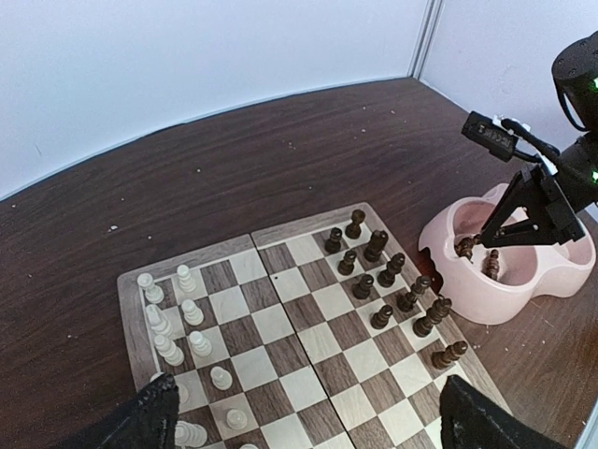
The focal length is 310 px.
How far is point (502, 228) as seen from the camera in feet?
0.929

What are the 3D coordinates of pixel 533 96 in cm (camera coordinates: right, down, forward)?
(50.1, -30.0, 52.5)

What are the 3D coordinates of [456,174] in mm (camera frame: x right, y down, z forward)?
(243, -95, 466)

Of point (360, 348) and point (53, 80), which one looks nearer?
point (360, 348)

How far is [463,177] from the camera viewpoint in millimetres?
464

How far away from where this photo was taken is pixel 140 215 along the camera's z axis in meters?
0.350

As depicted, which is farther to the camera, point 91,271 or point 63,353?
point 91,271

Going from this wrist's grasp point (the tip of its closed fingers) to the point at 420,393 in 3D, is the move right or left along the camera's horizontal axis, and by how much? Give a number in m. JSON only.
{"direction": "right", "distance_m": 0.095}

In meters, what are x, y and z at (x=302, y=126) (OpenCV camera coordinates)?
(-0.008, -0.176, 0.501)

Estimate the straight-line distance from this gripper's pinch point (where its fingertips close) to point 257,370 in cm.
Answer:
15.5

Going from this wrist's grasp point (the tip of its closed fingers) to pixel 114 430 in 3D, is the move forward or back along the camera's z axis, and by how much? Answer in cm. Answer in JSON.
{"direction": "back", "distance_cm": 3.7}

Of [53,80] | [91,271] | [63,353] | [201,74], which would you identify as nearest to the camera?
[63,353]

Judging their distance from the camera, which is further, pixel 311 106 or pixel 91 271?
pixel 311 106

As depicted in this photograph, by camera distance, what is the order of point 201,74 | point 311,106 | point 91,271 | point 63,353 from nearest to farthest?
1. point 63,353
2. point 91,271
3. point 201,74
4. point 311,106

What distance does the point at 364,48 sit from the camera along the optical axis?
614 mm

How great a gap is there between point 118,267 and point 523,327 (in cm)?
46.9

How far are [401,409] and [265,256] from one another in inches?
7.30

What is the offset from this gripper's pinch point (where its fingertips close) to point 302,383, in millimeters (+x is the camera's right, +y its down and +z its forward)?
(-5, 65, 135)

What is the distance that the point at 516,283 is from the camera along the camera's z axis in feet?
1.019

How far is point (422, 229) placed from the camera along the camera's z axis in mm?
380

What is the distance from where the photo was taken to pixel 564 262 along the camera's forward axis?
30.1 cm

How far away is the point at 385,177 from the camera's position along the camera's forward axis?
43.7cm

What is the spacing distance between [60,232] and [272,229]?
0.282 metres

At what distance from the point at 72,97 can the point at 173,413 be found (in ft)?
1.593

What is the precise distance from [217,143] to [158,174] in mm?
103

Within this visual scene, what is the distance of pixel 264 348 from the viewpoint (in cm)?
24.4

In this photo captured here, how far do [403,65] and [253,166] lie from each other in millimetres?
561
